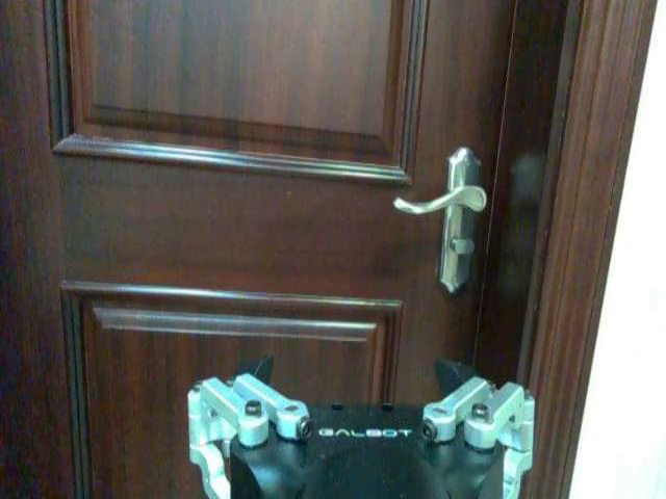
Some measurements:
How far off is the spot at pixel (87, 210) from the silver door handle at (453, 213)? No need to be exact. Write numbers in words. fifty-two centimetres
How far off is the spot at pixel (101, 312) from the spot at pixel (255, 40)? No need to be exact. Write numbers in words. thirty-seven centimetres
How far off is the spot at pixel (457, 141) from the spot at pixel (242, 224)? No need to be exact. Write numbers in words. thirty-two centimetres
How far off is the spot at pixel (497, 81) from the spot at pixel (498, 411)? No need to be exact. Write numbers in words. forty-four centimetres
